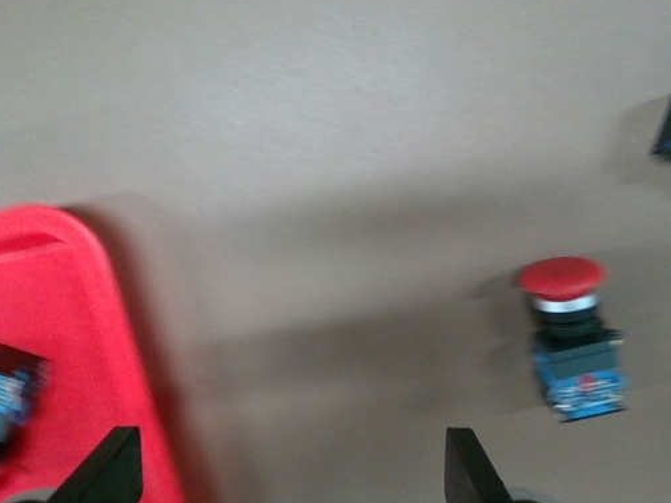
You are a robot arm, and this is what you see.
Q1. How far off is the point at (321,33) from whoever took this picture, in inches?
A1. 10.3 in.

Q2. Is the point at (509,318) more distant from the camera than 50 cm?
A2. No.

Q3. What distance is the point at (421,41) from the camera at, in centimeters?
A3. 26.1 cm.

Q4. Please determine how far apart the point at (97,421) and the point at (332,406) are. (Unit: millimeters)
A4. 145 mm.

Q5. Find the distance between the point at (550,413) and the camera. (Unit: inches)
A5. 12.0 in.

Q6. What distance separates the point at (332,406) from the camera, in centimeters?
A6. 30.8 cm.

